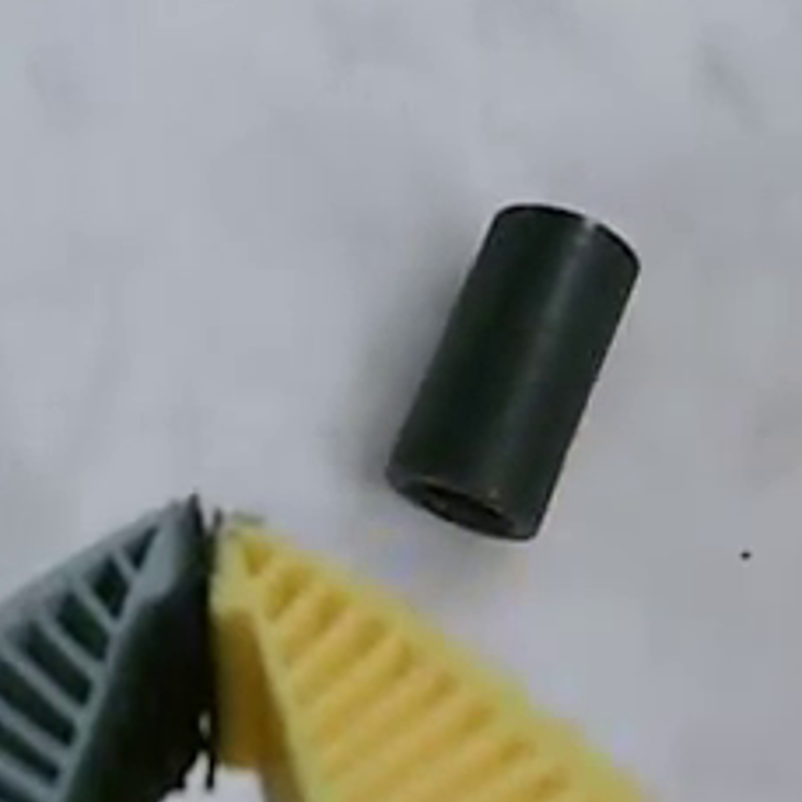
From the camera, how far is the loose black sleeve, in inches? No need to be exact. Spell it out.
Six inches.
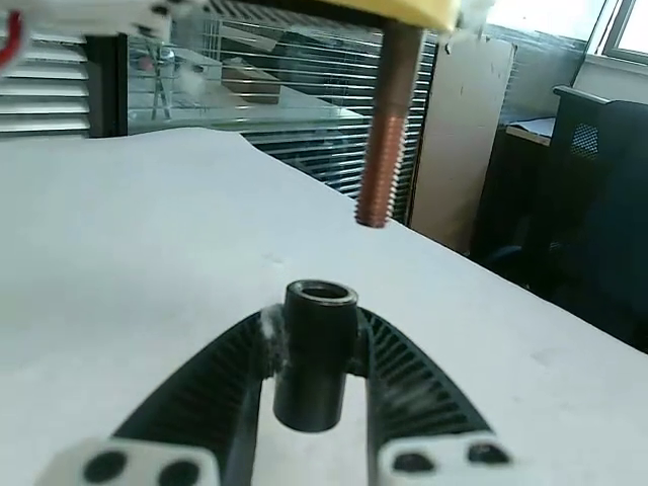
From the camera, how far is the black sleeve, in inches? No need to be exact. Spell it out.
Five inches.
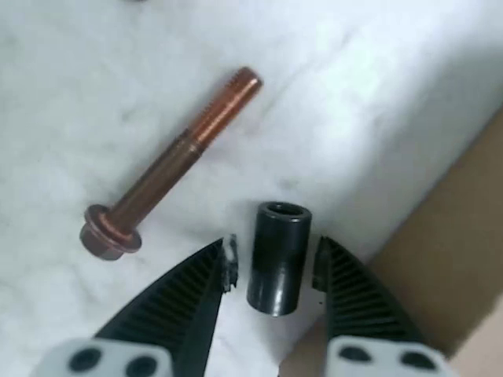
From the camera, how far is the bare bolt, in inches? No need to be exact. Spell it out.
Four inches.
